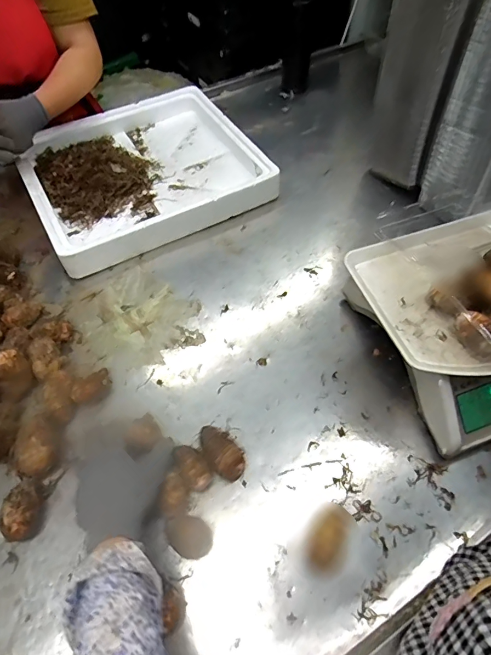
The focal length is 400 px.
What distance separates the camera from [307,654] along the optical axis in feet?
1.409

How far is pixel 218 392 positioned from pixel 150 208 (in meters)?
0.412

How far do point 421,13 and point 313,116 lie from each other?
1.406 ft

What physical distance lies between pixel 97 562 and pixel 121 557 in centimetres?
2.1

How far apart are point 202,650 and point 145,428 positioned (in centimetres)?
25.2

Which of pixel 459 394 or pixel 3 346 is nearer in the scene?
pixel 459 394

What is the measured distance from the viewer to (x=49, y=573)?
0.475 metres

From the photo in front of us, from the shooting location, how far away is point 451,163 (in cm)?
68.4

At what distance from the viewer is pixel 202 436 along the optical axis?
0.525m

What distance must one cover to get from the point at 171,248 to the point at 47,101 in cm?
42.3

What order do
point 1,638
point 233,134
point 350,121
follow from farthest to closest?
point 350,121
point 233,134
point 1,638

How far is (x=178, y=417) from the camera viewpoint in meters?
0.583

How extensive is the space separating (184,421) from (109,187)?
507mm

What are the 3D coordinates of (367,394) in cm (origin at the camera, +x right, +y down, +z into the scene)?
(18.1, 9.9, 59.8)

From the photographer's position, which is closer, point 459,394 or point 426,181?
point 459,394

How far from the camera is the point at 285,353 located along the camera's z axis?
634mm

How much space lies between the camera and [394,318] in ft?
1.743

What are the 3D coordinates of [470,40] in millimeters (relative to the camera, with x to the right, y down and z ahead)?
(320, -406, 572)

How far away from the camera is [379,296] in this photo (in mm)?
547

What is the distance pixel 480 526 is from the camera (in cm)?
49.4

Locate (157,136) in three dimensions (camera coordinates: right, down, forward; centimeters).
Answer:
(-20.3, -44.0, 92.9)

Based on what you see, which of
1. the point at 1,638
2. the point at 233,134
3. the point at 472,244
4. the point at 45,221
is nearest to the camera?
the point at 1,638

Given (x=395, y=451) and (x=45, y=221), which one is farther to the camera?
(x=45, y=221)
